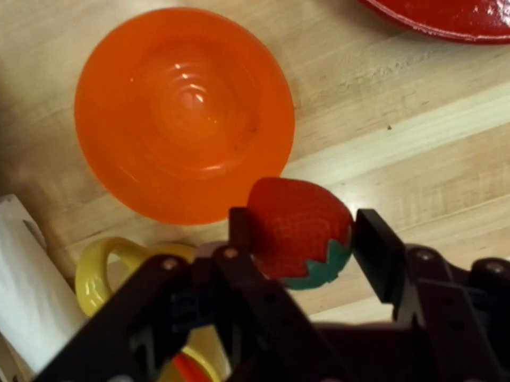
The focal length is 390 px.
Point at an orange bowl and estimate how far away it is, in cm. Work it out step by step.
Pixel: (122, 138)
Opposite edges: (100, 182), (264, 45)
Size in pixels = sqrt((264 - 100)^2 + (182 - 45)^2) = 214 px
Real size: about 13.3 cm
Distance = focal length * real size / size in pixels = 390 * 13.3 / 214 = 24.2 cm
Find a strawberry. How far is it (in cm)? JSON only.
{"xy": [299, 228], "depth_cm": 14.8}
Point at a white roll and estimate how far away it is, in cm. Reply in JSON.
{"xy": [8, 281], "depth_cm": 26.4}
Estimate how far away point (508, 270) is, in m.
0.114
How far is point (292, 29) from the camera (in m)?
0.237
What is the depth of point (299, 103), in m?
0.256
